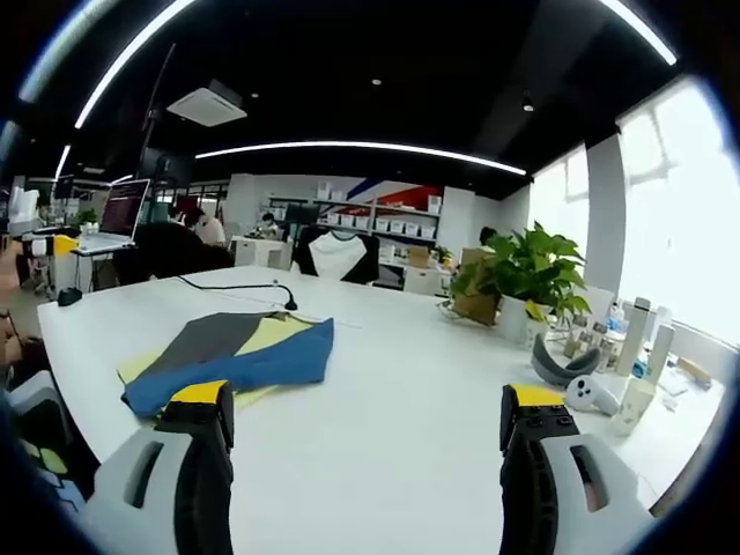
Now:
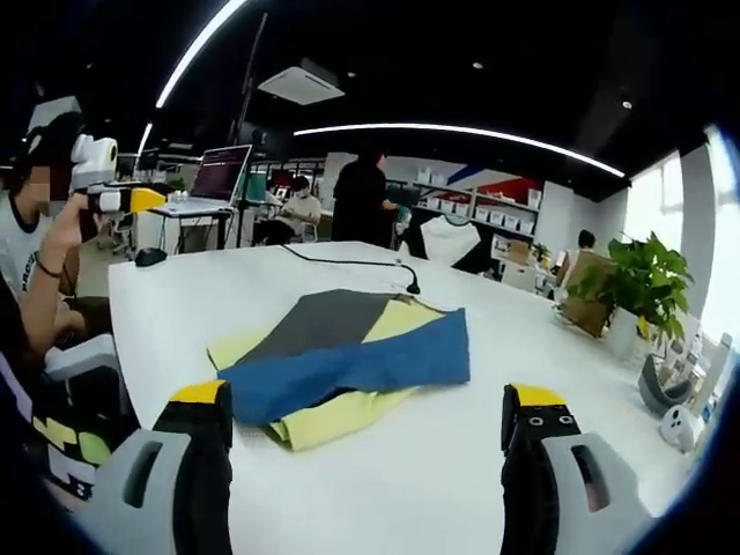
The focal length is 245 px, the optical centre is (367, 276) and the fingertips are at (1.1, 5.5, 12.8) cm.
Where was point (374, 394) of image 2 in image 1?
[235, 395]
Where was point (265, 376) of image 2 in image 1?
[154, 387]
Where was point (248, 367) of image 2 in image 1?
[144, 380]
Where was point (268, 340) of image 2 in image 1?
[161, 359]
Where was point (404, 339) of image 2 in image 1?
[270, 350]
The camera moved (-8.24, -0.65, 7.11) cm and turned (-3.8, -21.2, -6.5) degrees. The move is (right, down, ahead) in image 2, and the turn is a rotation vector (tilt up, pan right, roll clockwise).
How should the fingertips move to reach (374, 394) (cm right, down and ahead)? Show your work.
Same point in image 1: (235, 395)
Lens distortion: too large to triangulate
Estimated depth ≈ 21.9 cm
Right of the camera ≈ 0.7 cm
Down from the camera ≈ 11.6 cm
Offset = (right, down, depth) - fingertips = (0.7, 11.6, 21.9) - (1.1, 5.5, 12.8) = (-0.4, 6.1, 9.1) cm
Between the fingers? no
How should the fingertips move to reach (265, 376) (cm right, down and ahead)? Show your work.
Same point in image 1: (154, 387)
Lens distortion: too large to triangulate
Estimated depth ≈ 21.2 cm
Right of the camera ≈ -10.0 cm
Down from the camera ≈ 9.9 cm
Offset = (right, down, depth) - fingertips = (-10.0, 9.9, 21.2) - (1.1, 5.5, 12.8) = (-11.1, 4.4, 8.4) cm
Between the fingers? no
